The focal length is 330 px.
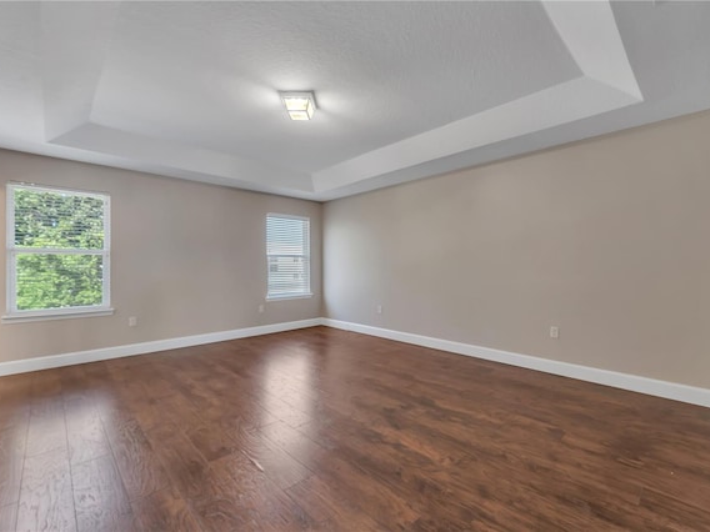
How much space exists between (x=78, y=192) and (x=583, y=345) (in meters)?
5.99

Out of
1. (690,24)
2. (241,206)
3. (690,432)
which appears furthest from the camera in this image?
(241,206)

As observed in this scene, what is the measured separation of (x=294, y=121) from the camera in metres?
3.42

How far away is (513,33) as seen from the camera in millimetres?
2073

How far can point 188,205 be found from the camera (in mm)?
4821

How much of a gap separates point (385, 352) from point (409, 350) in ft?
1.19

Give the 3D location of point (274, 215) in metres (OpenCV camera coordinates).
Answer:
(-1.41, -0.89, 5.77)

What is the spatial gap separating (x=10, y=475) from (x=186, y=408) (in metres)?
1.01

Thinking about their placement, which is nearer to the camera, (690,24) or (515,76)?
(690,24)

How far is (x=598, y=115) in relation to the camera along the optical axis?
8.92ft

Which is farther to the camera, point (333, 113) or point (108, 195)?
point (108, 195)

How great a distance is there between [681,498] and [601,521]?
54cm

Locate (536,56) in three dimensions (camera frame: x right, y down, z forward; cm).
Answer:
(131, -151, 232)

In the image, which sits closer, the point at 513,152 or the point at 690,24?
the point at 690,24

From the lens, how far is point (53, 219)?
3881mm

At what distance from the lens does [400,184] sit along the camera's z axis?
16.6ft

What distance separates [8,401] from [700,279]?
5999mm

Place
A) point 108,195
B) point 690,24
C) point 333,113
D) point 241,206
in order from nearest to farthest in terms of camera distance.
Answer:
point 690,24
point 333,113
point 108,195
point 241,206

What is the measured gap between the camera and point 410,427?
2363mm

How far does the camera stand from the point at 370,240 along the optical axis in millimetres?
5546

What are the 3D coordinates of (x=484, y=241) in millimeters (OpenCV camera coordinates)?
(1644, -308, 4096)

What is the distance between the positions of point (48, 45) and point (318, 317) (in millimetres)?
5170

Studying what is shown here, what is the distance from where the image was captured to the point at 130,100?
9.60 ft
